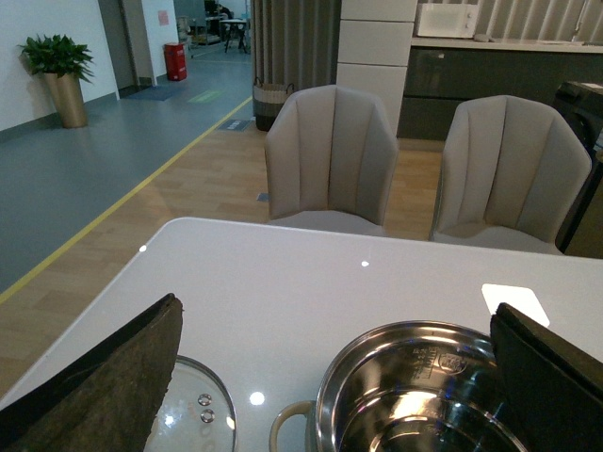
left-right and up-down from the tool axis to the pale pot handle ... Left 0.5 centimetres; down 23.7 centimetres
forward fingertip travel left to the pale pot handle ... 13.6 centimetres
